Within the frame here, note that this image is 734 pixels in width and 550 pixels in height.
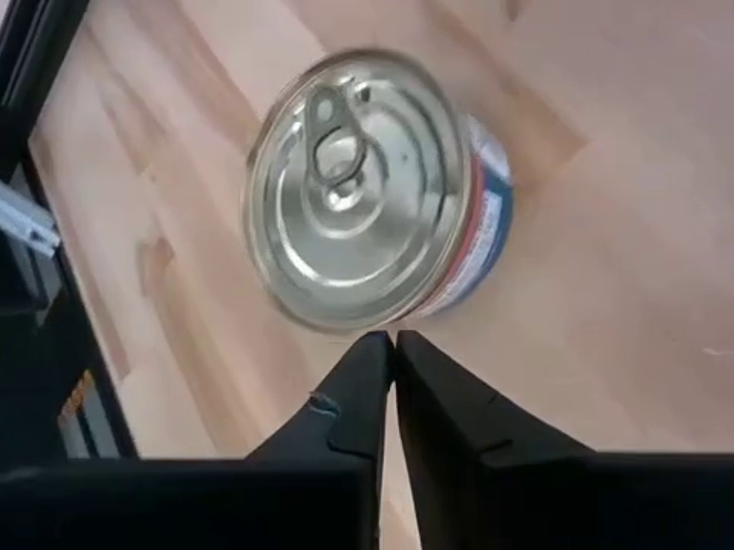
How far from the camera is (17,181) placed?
0.401 m

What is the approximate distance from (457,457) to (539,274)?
10.2cm

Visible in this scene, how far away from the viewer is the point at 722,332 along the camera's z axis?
0.129 metres

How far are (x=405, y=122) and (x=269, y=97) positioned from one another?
0.116 meters

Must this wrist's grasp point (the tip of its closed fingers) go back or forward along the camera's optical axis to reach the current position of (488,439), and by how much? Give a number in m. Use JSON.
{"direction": "back", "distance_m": 0.047}

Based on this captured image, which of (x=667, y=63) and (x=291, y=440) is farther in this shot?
(x=667, y=63)

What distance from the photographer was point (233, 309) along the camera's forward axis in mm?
239

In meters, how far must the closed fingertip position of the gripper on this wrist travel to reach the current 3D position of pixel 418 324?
0.072

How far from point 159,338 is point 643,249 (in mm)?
238

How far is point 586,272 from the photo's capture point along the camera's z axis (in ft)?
0.487

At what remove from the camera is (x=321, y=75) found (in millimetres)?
157

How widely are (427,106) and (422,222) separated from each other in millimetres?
32

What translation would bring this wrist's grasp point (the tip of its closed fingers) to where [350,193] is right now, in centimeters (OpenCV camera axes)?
(-1.2, -4.1, 3.6)

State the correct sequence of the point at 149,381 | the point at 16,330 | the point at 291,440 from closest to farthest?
the point at 291,440 < the point at 149,381 < the point at 16,330

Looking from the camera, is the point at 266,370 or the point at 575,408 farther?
the point at 266,370

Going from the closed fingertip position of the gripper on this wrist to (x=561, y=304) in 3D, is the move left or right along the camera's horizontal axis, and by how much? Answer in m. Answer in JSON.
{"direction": "right", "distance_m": 0.052}

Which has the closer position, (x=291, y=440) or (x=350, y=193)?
(x=291, y=440)

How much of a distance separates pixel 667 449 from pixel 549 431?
0.094 meters

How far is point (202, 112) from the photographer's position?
0.853ft

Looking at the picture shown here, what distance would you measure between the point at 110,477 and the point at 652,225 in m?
0.146

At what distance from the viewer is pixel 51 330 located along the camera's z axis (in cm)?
213.6

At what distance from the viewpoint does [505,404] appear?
73mm

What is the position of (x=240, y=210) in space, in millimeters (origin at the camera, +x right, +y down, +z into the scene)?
(-62, -32, 241)

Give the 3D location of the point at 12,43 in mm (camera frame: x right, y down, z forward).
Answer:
(-278, -182, 376)

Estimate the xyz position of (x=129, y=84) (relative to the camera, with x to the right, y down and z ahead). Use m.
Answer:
(-0.150, -0.120, 0.306)

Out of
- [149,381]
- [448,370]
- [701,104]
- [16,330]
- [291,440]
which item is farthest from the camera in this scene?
[16,330]

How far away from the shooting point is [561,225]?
15.3cm
